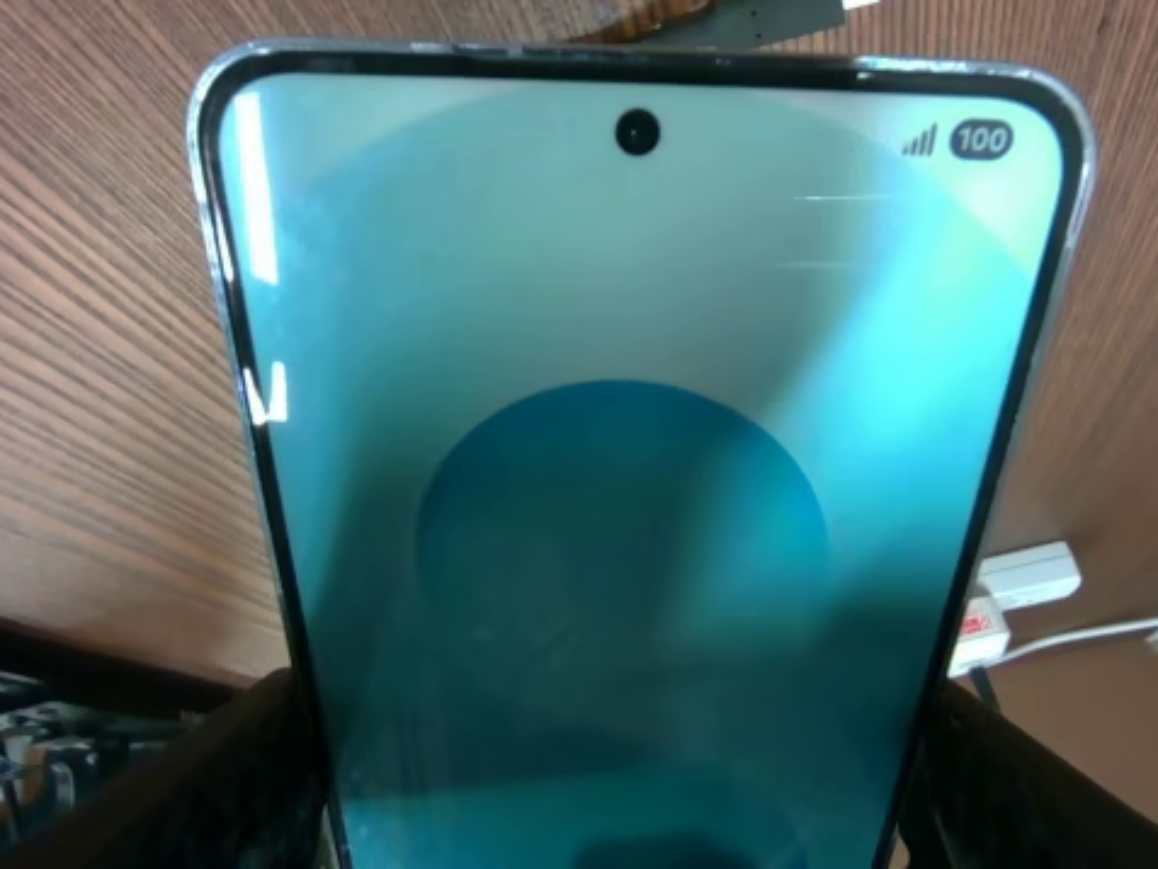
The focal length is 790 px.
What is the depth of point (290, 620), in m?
0.08
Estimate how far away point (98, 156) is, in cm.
15.9
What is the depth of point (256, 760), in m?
0.08
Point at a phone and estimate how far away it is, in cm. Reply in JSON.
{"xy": [637, 287], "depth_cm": 6.2}
